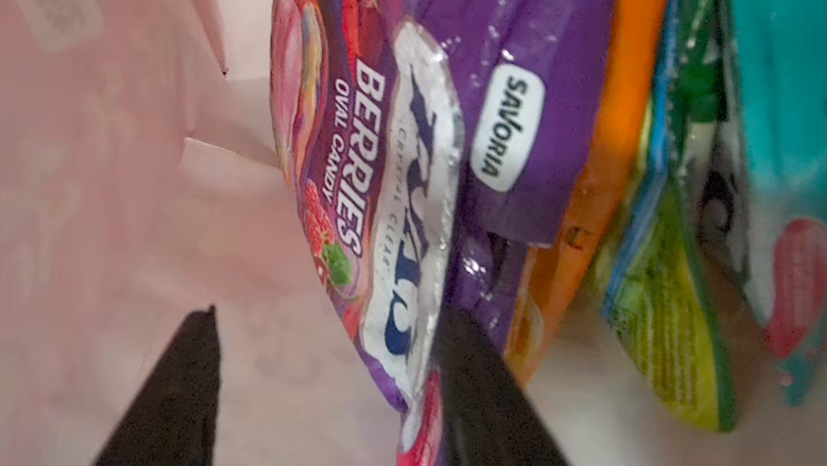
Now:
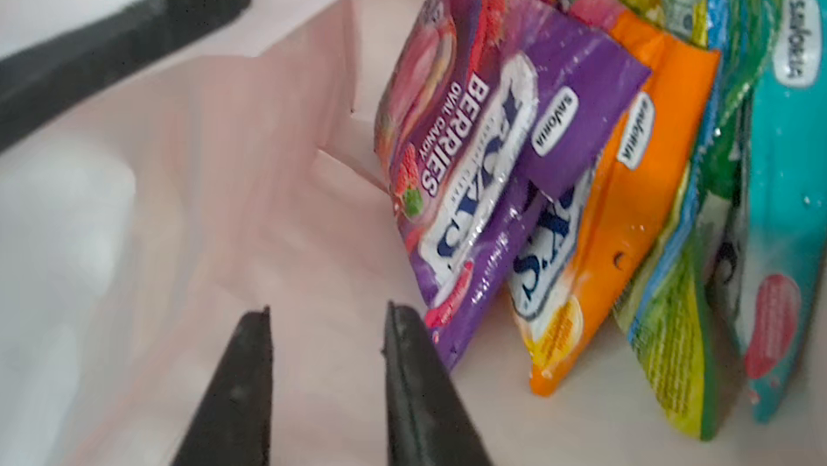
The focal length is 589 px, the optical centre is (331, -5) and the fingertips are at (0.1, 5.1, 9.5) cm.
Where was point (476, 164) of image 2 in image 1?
[401, 203]
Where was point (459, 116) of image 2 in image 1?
[359, 129]
